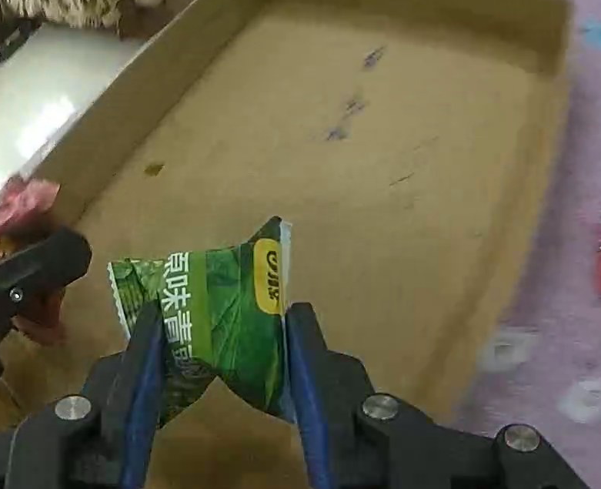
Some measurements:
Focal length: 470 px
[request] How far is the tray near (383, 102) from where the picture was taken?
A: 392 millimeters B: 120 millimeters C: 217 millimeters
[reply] C
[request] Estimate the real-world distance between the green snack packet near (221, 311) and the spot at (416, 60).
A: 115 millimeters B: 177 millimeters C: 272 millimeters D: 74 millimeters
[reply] B
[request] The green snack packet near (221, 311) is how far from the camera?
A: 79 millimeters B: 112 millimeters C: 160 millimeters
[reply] B
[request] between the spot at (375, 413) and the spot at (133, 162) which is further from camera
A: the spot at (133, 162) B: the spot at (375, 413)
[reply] A
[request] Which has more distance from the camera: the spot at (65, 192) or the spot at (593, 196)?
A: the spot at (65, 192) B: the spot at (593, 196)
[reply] A
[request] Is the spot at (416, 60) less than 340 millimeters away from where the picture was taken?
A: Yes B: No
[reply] A
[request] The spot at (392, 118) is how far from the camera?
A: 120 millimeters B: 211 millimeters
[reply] B
